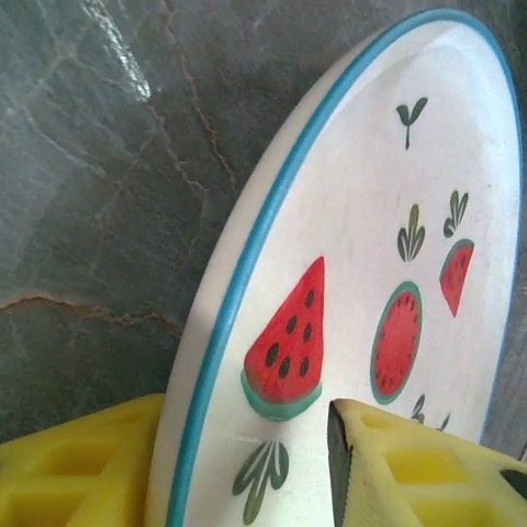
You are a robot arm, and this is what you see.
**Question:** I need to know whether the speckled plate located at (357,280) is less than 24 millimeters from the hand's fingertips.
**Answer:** No.

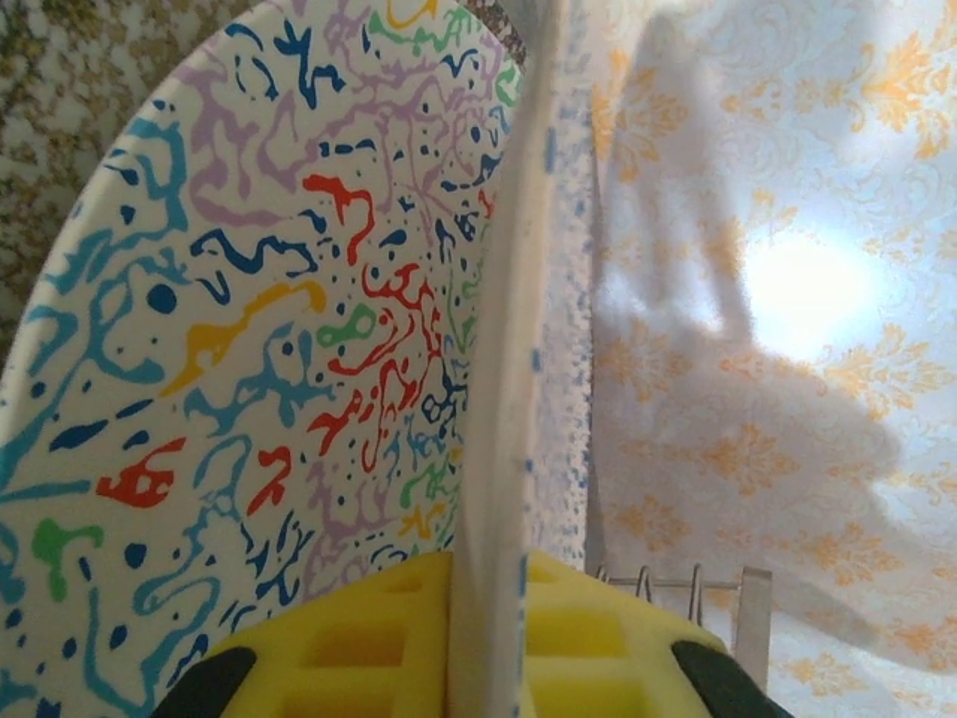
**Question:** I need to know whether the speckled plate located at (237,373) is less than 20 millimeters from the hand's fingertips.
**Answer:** No.

